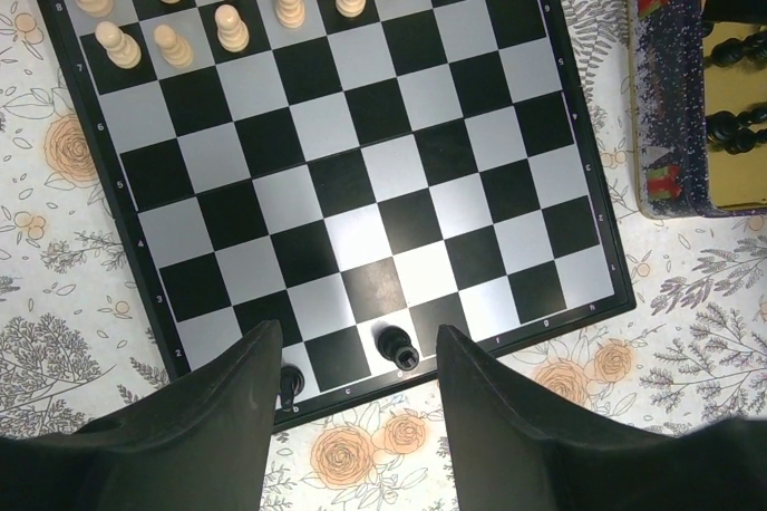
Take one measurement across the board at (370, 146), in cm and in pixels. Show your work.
True size ≈ 27.9 cm
Endpoints: (119, 230), (578, 77)
Apparent size = √((578 - 119)² + (230 - 77)²) = 484 px
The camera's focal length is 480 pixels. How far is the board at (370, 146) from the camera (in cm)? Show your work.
Distance = focal length × true size / apparent size = 480 × 27.9 / 484 = 27.7 cm
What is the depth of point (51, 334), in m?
0.271
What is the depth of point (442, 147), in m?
0.277
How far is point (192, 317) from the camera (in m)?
0.265
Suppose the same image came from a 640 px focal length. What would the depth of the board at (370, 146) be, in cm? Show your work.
Distance = focal length × true size / apparent size = 640 × 27.9 / 484 = 36.9 cm
